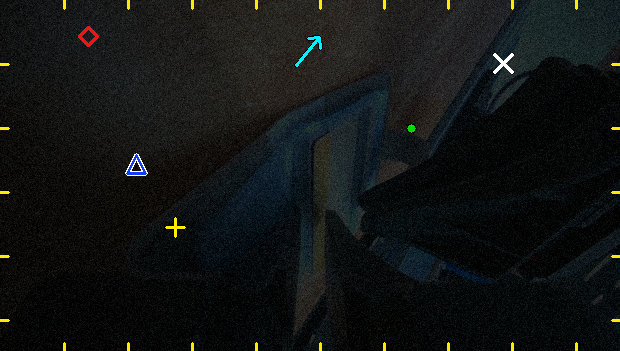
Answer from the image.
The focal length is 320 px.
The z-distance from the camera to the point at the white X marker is 19in.
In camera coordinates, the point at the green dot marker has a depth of 10in.
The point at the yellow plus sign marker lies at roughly 4in from the camera.
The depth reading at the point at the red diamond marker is 3in.
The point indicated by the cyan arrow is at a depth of 5in.
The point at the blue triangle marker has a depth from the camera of 3in.
